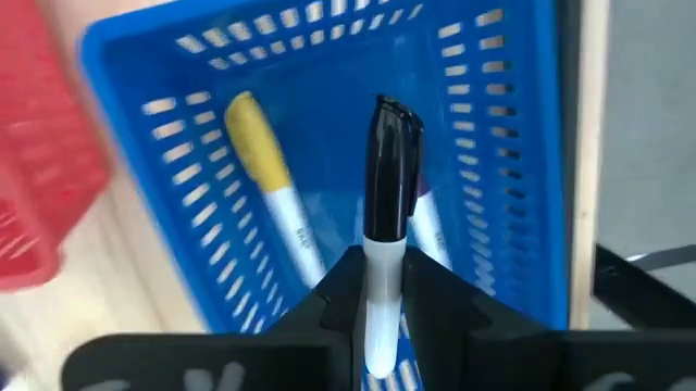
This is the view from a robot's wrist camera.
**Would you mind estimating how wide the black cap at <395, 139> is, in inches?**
about 0.6 inches

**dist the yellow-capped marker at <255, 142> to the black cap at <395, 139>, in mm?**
about 68 millimeters

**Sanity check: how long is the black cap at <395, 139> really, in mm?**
about 36 millimeters

